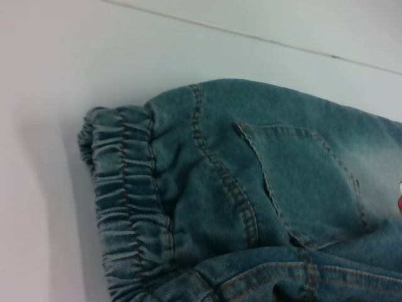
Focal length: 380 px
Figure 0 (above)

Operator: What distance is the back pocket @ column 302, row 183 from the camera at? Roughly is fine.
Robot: about 0.33 meters
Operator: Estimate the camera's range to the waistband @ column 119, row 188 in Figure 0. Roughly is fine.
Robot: about 0.23 meters
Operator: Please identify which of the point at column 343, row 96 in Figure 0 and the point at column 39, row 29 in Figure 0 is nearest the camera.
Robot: the point at column 39, row 29 in Figure 0
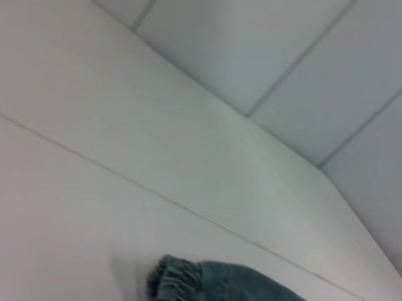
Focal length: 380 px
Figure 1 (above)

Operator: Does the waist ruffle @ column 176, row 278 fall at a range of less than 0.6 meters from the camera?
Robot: yes
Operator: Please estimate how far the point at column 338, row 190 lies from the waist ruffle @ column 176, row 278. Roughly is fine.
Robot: about 1.01 meters
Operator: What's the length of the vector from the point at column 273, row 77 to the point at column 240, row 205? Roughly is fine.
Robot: about 0.52 meters
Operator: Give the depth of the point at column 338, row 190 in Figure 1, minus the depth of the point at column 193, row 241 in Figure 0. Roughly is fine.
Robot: 0.98 meters
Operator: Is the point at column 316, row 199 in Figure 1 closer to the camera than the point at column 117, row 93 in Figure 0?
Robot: no
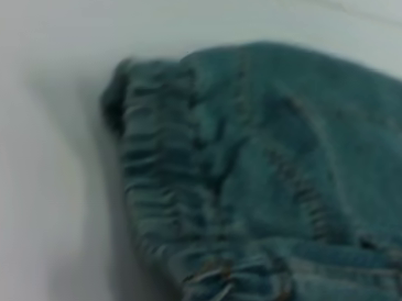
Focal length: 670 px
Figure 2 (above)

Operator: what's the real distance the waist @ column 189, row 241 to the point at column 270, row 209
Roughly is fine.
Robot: about 0.06 meters
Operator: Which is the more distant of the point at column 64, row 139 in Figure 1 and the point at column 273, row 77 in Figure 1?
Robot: the point at column 273, row 77 in Figure 1
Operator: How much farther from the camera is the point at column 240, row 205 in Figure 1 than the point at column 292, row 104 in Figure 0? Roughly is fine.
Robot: 0.21 meters
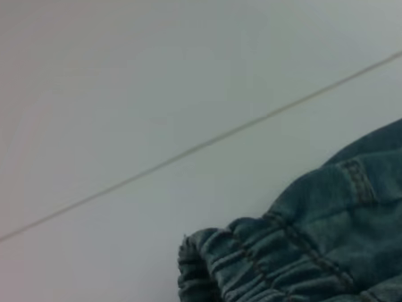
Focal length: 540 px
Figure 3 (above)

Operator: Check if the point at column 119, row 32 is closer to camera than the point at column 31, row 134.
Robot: no
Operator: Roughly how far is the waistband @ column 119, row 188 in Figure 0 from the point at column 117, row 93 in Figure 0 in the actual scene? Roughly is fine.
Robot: about 0.08 meters
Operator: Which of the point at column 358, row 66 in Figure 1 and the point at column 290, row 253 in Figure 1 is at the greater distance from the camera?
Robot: the point at column 358, row 66 in Figure 1
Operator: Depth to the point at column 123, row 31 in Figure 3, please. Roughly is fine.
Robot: about 0.54 meters
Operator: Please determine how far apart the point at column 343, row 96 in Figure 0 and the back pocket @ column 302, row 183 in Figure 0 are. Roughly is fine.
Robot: about 0.17 meters
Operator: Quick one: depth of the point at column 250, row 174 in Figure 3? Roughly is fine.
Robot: about 0.35 meters
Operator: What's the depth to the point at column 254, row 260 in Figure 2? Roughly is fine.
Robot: about 0.29 meters
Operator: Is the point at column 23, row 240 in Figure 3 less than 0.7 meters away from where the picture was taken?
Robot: yes
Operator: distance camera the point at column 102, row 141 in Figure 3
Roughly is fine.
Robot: about 0.40 meters
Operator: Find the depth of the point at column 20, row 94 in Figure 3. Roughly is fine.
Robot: about 0.47 meters
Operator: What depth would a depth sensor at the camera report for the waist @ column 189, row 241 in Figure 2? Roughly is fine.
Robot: about 0.30 meters
